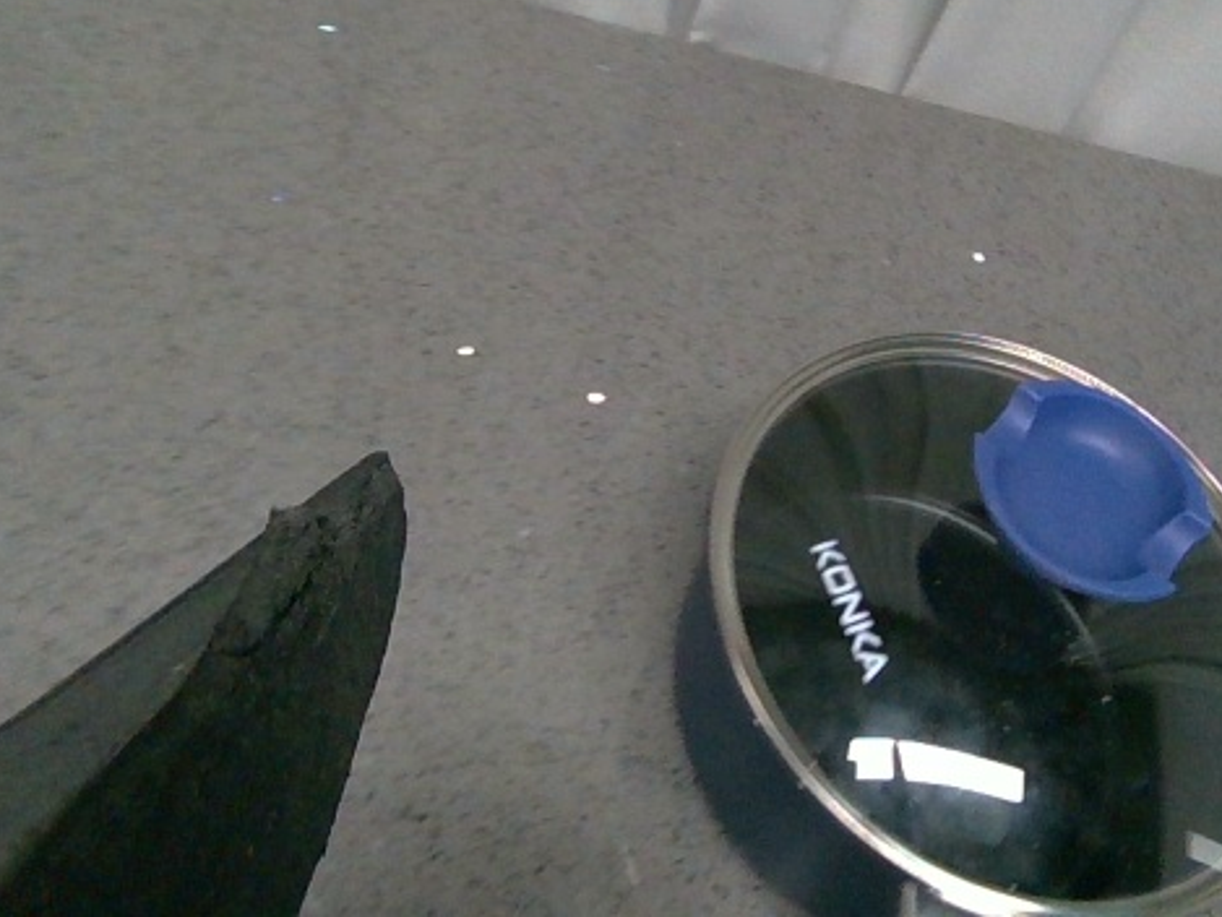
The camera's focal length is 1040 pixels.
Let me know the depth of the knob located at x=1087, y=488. 25.9 cm
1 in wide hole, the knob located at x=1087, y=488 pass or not No
